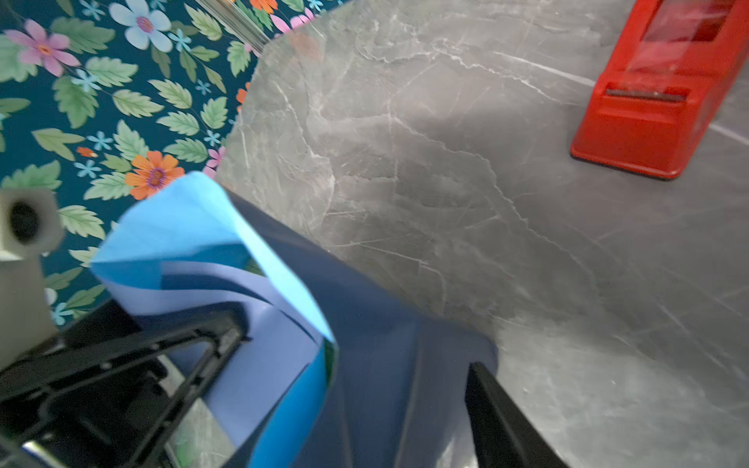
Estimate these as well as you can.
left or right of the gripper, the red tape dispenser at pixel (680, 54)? right
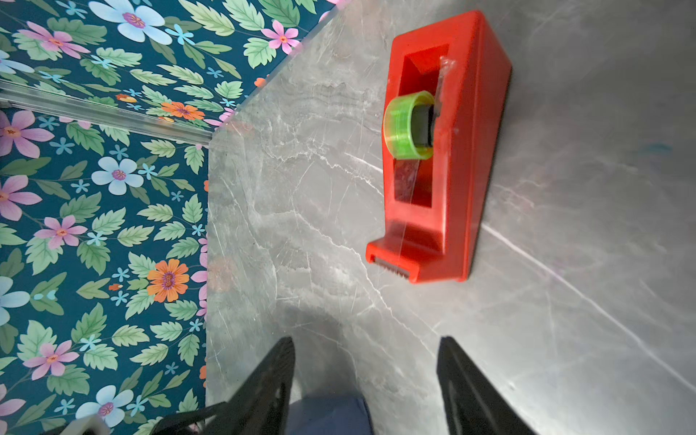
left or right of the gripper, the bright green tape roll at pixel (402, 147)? right
